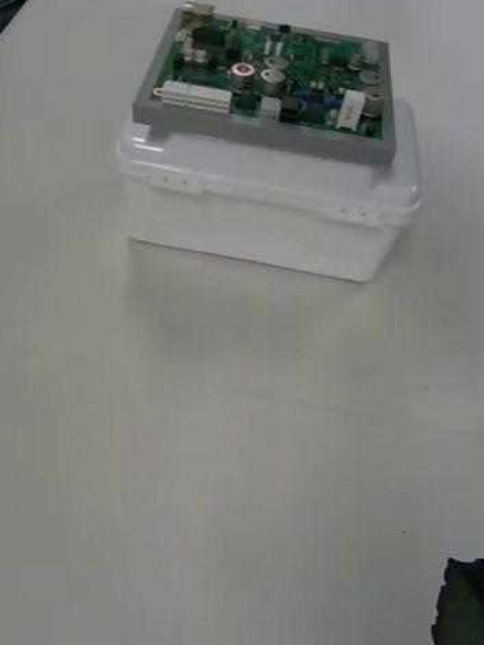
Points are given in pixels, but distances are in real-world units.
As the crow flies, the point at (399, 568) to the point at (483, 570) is 30.8 centimeters.
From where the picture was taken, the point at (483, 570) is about 10.1 centimeters away.
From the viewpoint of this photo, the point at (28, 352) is 43.6 centimeters away.
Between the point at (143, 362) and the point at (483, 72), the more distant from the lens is the point at (483, 72).
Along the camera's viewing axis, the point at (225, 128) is 39.6 centimeters out.
